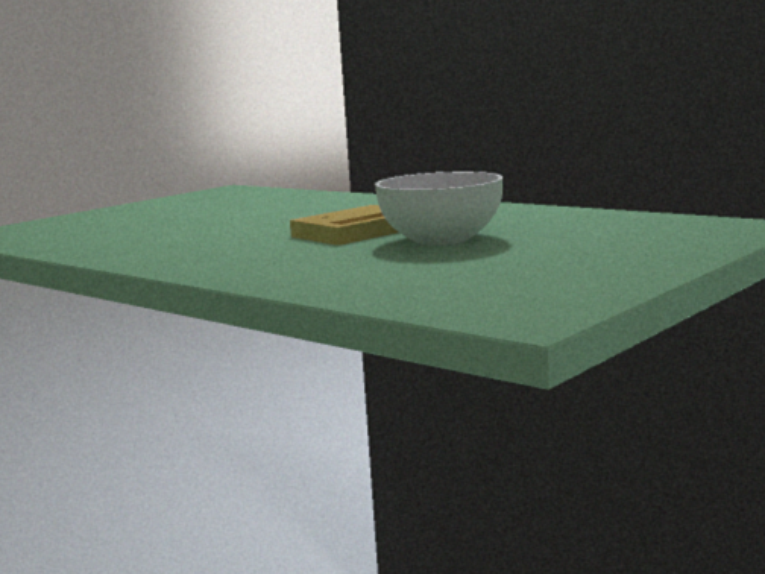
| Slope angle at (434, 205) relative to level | 81° |
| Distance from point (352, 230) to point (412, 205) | 11 centimetres |
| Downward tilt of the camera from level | 13° |
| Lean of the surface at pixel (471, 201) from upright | 8° |
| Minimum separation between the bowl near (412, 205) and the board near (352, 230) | 2 centimetres |
